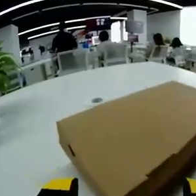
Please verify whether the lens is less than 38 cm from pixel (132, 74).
No
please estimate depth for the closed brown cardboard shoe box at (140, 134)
15.6 cm
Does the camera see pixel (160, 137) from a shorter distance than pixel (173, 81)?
Yes
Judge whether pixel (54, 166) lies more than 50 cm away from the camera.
No
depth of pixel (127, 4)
450.0 cm
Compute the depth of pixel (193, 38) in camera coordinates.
380.6 cm
